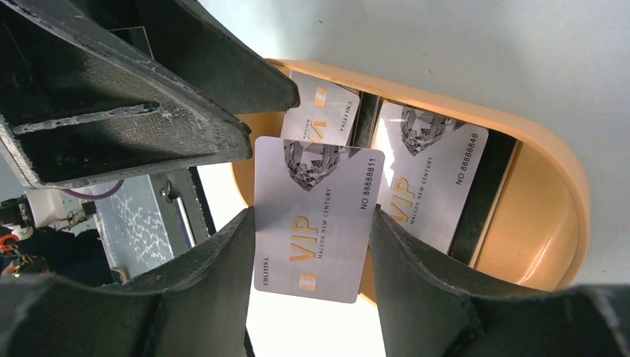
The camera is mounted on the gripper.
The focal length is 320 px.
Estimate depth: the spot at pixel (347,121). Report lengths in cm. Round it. 18 cm
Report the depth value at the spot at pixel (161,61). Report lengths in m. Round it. 0.17 m
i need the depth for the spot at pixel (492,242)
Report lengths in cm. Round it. 15 cm
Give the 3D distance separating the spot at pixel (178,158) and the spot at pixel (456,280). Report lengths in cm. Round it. 10 cm
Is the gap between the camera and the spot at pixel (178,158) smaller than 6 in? yes
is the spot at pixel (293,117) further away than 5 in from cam yes
